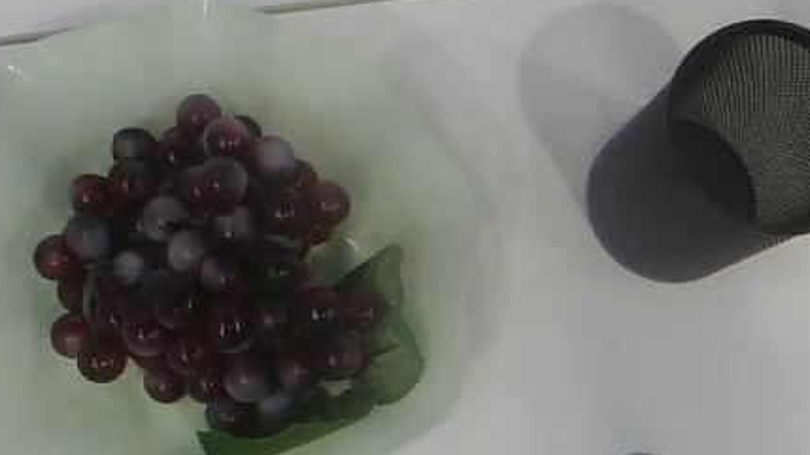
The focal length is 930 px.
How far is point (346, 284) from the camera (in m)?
0.38
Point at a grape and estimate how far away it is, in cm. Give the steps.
Position in the image: (57, 261)
Edge pixels: (44, 238), (64, 279)
Span in the image = sqrt((64 - 44)^2 + (279 - 238)^2) = 46 px
Actual span ≈ 1.8 cm
Depth = focal length * actual span / span in the image = 930 * 1.8 / 46 = 36.4 cm
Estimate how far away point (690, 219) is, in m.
0.36
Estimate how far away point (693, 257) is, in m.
0.39
